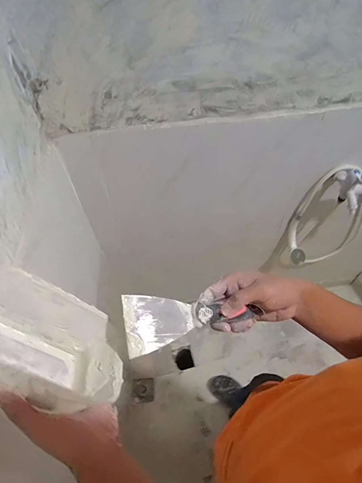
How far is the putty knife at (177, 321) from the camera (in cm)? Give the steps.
Opposite edges: (124, 328), (253, 310)
True span across the line of sight ≈ 17.1 cm
Span in pixels = √((253 - 124)² + (328 - 310)²) = 130 px
Focal length ≈ 290 px
Distance from the camera = focal length · true span / span in pixels = 290 · 17.1 / 130 = 38.1 cm
